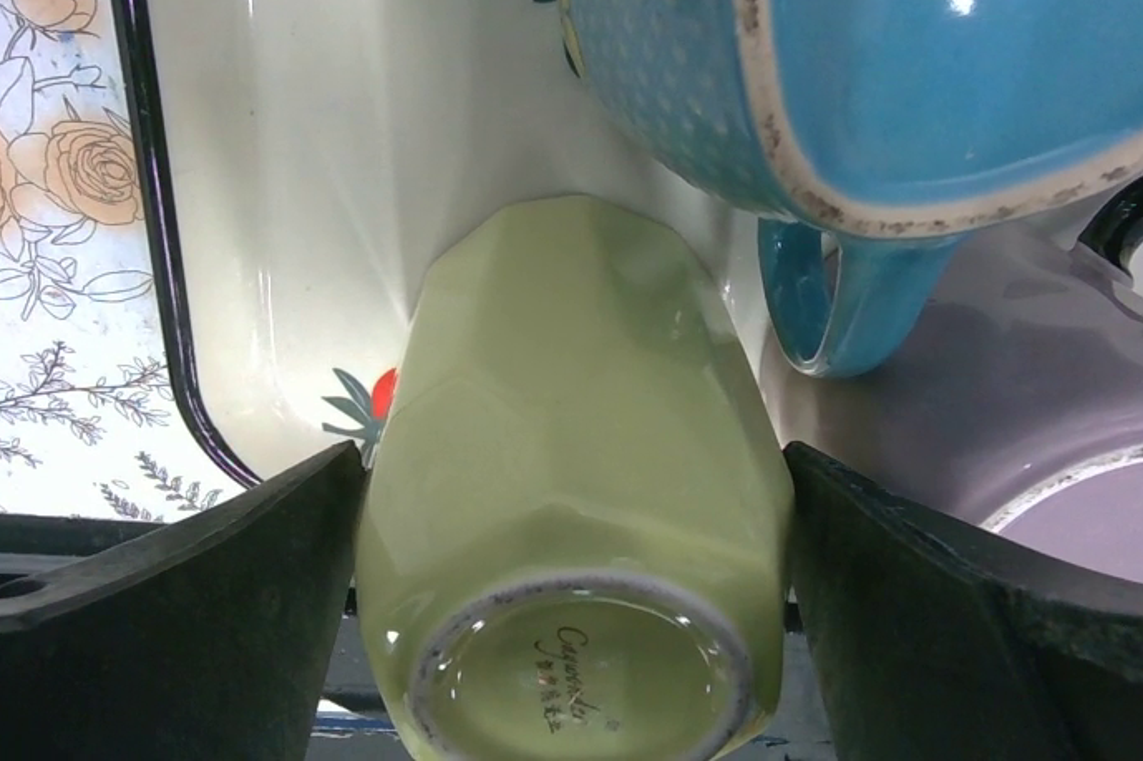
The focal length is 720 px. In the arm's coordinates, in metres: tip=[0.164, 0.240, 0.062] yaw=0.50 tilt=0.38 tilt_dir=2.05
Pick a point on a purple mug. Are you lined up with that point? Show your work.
Purple mug: at (1055, 420)
Where the gripper would land: (568, 459)
Offset right in the image ~ 0.080 m
Offset up in the image ~ 0.025 m
Image right, in the arm's axes = (cos(yaw), sin(yaw)) = (cos(0.50), sin(0.50)) = (0.878, 0.479)
Image up, in the arm's axes = (-sin(yaw), cos(yaw)) = (-0.479, 0.878)
Move = offset right * image right + offset up * image up = 0.080 * (0.878, 0.479) + 0.025 * (-0.479, 0.878) = (0.058, 0.060) m
Goal = tip + move = (0.164, 0.240) + (0.058, 0.060) = (0.222, 0.300) m
Distance to move = sqrt(0.058**2 + 0.060**2) = 0.083 m
Lined up (within 0.02 m)? 0.083 >= 0.02, so no
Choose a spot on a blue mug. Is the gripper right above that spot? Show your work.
Blue mug: at (894, 105)
Where the gripper would land: (568, 459)
Offset right in the image ~ 0.033 m
Offset up in the image ~ 0.077 m
Image right, in the arm's axes = (cos(yaw), sin(yaw)) = (cos(0.50), sin(0.50)) = (0.878, 0.479)
Image up, in the arm's axes = (-sin(yaw), cos(yaw)) = (-0.479, 0.878)
Move = offset right * image right + offset up * image up = 0.033 * (0.878, 0.479) + 0.077 * (-0.479, 0.878) = (-0.008, 0.083) m
Goal = tip + move = (0.164, 0.240) + (-0.008, 0.083) = (0.156, 0.323) m
Distance to move = sqrt((-0.008)**2 + 0.083**2) = 0.083 m
Lined up (within 0.02 m)? 0.083 >= 0.02, so no
